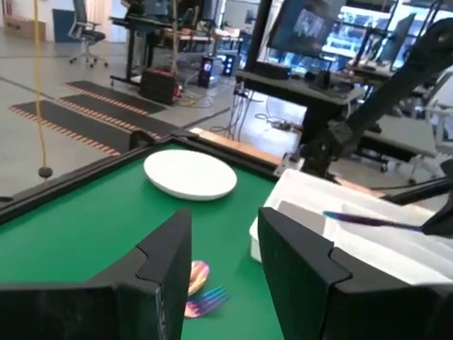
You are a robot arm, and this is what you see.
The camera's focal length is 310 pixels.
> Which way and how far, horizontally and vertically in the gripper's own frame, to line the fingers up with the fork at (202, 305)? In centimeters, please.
0.8 cm to the left / 23.3 cm down
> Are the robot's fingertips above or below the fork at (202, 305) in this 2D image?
above
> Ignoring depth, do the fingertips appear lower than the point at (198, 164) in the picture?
yes
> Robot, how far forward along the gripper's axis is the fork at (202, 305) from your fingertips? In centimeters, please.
20.9 cm
